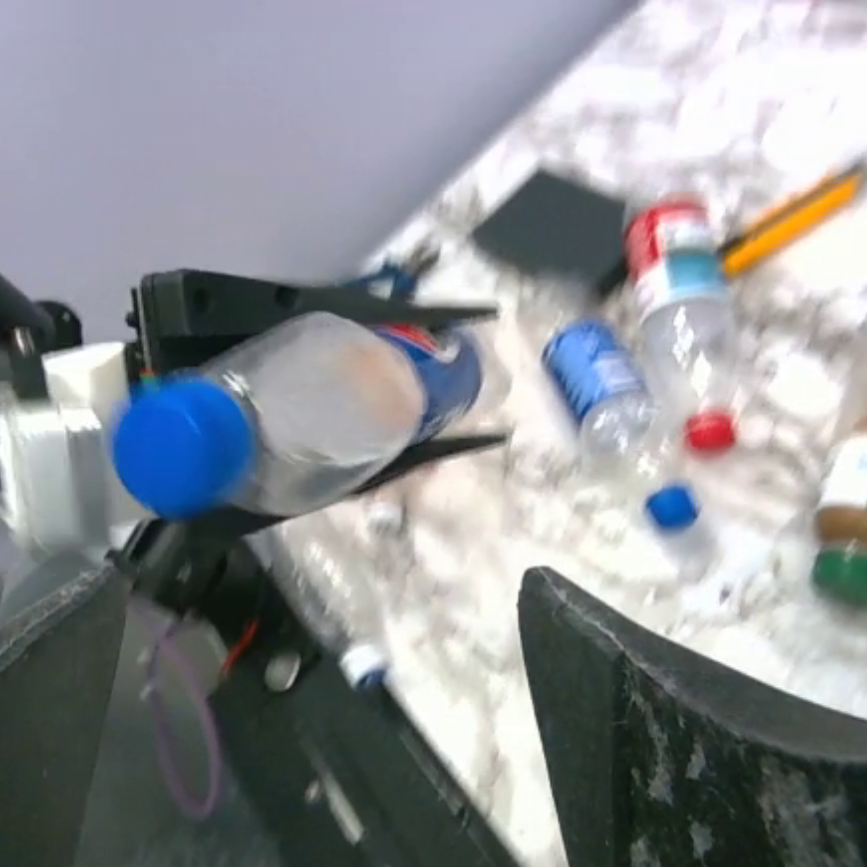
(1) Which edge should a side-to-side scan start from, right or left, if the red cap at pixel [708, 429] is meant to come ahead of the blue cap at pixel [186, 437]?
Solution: Right
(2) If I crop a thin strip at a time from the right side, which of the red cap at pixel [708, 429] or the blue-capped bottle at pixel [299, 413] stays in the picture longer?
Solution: The blue-capped bottle
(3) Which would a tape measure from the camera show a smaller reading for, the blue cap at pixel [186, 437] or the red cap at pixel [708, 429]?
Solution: The blue cap
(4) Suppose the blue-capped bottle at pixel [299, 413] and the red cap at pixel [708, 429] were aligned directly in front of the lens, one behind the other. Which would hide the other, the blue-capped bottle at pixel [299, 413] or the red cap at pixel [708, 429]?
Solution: The blue-capped bottle
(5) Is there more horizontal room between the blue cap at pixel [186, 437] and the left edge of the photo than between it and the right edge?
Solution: No
